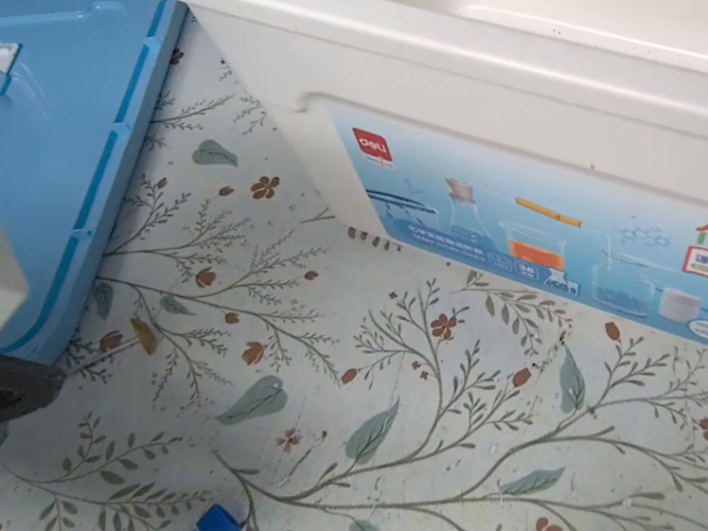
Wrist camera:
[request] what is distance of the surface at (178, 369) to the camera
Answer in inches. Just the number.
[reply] 14
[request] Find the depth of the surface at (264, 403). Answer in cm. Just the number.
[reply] 33
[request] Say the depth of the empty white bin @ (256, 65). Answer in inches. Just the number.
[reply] 10
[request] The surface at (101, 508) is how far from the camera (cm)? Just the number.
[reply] 33
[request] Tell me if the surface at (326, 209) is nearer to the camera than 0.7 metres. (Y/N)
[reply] Y.
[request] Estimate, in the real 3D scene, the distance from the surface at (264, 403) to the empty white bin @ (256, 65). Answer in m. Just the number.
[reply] 0.15
